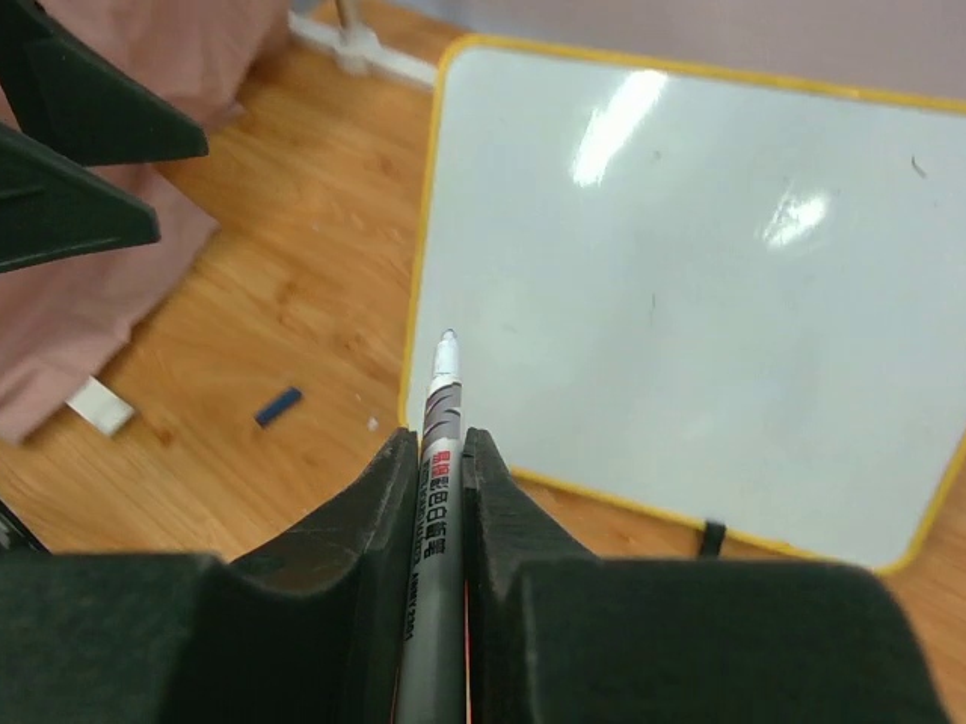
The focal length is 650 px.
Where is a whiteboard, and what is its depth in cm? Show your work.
Location: (740, 257)
Opposite edges: (718, 521), (780, 79)
Size in pixels = √((780 − 718)² + (521 − 79)²) = 446 px
Actual size ≈ 26.9 cm
Depth = focal length × actual size ÷ size in pixels = 650 × 26.9 ÷ 446 = 39.2 cm
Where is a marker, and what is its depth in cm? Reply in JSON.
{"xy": [424, 656], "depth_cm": 9.0}
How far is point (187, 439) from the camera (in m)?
0.53
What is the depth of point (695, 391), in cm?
40.4
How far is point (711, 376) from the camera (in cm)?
39.7
